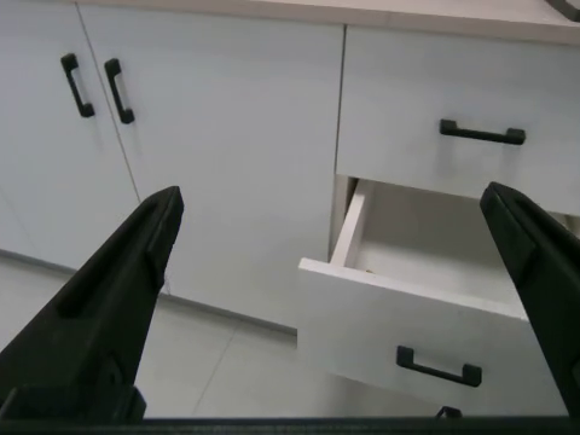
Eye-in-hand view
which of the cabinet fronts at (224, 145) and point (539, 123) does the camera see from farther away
the cabinet fronts at (224, 145)
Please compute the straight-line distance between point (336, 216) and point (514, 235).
about 0.547 m
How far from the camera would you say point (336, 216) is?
about 0.658 m
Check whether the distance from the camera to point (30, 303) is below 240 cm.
yes
